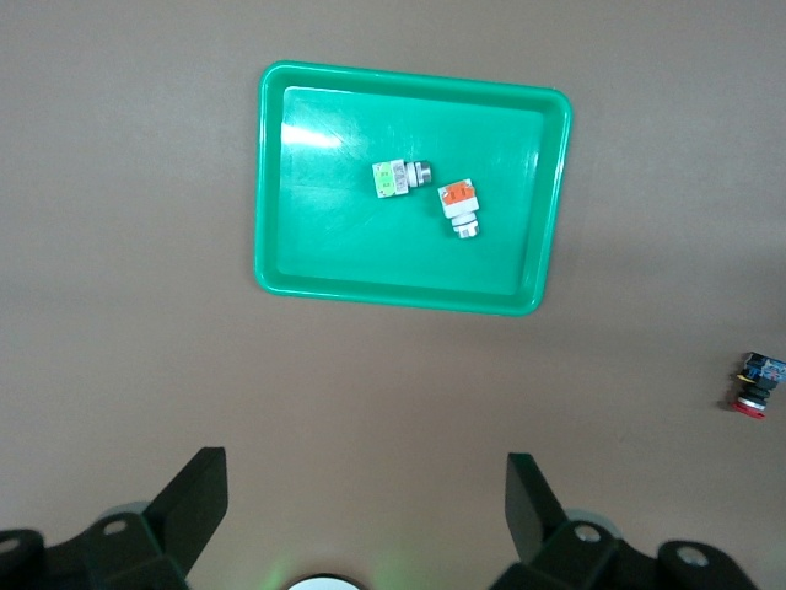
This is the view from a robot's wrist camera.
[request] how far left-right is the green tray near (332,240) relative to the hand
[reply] left 2.6 in
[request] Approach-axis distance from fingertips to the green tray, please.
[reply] 16.1 in
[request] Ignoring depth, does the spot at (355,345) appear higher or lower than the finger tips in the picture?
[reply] higher
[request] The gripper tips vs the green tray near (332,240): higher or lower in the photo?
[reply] lower
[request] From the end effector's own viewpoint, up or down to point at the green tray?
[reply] up
